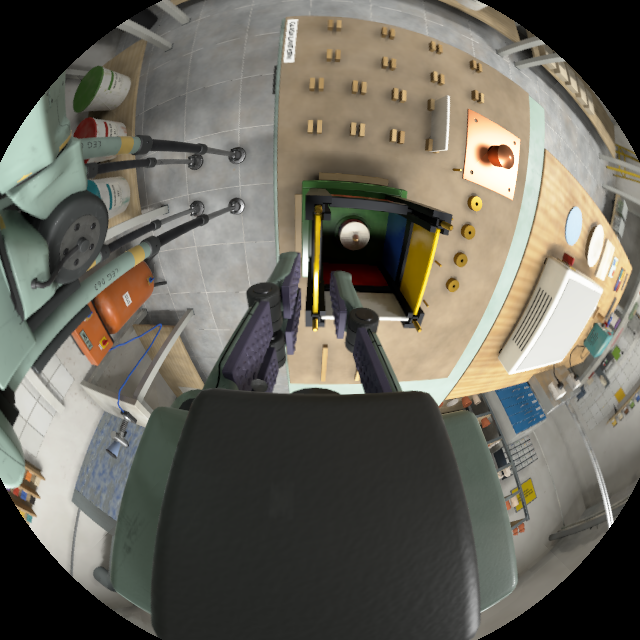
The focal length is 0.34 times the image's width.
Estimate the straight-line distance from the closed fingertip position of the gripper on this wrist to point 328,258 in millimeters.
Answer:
175

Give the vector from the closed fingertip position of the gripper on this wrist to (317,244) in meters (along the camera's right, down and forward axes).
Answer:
(0.001, -0.041, 0.021)

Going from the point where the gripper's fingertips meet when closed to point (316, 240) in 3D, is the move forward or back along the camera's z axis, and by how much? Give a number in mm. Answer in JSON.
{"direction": "forward", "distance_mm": 19}

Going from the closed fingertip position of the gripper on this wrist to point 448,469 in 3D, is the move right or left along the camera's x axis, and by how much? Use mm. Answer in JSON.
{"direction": "right", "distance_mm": 16}

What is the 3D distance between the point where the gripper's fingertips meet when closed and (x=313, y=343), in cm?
30.4

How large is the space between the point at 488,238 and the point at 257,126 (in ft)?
3.713

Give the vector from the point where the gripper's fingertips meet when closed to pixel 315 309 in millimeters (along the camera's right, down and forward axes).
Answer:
(-1, 6, 57)

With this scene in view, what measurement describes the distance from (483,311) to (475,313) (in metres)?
0.024

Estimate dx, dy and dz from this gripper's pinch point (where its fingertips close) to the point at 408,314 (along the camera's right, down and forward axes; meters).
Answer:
(0.086, 0.010, 0.059)

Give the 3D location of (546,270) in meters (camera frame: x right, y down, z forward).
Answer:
(0.544, -0.119, 0.299)

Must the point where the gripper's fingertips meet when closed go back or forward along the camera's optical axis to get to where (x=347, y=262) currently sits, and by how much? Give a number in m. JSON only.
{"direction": "forward", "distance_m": 0.163}

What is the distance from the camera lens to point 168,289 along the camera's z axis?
4.259 ft

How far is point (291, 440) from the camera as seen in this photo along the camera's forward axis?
1.9 centimetres

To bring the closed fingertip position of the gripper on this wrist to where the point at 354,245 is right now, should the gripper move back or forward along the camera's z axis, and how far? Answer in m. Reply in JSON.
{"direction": "forward", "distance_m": 0.128}

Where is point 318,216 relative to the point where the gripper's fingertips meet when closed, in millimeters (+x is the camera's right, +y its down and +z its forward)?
(2, -58, 8)

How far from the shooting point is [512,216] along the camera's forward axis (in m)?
0.253

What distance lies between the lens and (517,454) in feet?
4.370

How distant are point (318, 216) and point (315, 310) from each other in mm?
81

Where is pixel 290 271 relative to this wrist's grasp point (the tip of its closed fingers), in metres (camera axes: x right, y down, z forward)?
(-0.012, -0.010, -0.024)

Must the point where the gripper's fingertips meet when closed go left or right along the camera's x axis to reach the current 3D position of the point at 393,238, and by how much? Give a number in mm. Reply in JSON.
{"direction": "right", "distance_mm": 93}
